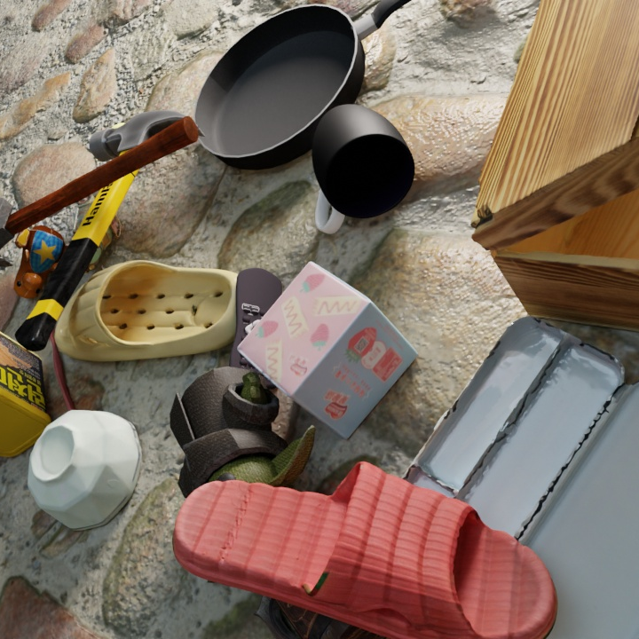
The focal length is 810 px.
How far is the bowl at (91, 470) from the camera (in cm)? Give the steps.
Edges: (84, 409), (84, 530)
True size across the line of sight ≈ 11.4 cm
Apparent size = 530 - 409 = 121 px
Depth = focal length * true size / apparent size = 810 * 11.4 / 121 = 76.3 cm
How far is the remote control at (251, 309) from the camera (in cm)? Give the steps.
Edges: (261, 268), (246, 368)
True size across the line of sight ≈ 9.3 cm
Apparent size = sqrt((261 - 246)^2 + (368 - 268)^2) = 101 px
Depth = focal length * true size / apparent size = 810 * 9.3 / 101 = 74.6 cm
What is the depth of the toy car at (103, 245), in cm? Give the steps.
Edges: (90, 204), (97, 266)
True size across the line of sight ≈ 7.3 cm
Apparent size = sqrt((97 - 90)^2 + (266 - 204)^2) = 62 px
Depth = focal length * true size / apparent size = 810 * 7.3 / 62 = 95.4 cm
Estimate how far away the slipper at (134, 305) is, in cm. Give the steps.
Edges: (59, 317), (236, 317)
True size across the line of sight ≈ 17.9 cm
Apparent size = 236 - 59 = 177 px
Depth = focal length * true size / apparent size = 810 * 17.9 / 177 = 81.9 cm
